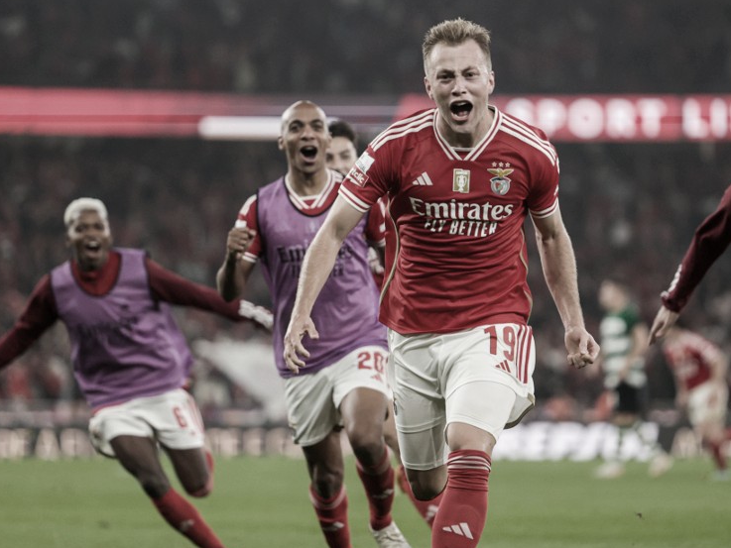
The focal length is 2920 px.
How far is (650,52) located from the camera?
6674 centimetres

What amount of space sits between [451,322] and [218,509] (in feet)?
57.7

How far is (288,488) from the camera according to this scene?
36.0m

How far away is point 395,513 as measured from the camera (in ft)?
91.8

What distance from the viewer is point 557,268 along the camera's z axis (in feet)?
43.5

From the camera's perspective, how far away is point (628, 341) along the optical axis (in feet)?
131

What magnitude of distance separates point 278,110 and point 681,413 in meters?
15.4

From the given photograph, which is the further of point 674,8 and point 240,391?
point 674,8

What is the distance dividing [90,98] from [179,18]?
8.98 m

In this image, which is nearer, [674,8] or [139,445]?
[139,445]

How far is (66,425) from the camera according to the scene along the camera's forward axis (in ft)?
162

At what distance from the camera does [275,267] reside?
17235 mm

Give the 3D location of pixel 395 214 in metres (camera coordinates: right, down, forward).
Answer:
(0.13, -0.27, 13.18)

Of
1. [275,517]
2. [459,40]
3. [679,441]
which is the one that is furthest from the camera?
[679,441]

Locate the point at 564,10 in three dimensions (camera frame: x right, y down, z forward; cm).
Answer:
(475, -629, 6959)

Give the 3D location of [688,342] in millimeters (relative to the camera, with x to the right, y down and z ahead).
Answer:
(4321, 915, 38977)

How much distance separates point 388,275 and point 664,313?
3.33 metres

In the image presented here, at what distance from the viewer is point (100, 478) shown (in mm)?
39971

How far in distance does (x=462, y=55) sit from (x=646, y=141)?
47346 millimetres

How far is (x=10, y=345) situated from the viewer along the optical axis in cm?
1986

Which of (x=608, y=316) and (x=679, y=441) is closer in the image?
(x=608, y=316)

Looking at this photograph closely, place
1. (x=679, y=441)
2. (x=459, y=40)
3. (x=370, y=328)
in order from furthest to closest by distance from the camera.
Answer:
(x=679, y=441) > (x=370, y=328) > (x=459, y=40)

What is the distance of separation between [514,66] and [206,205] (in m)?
7.66
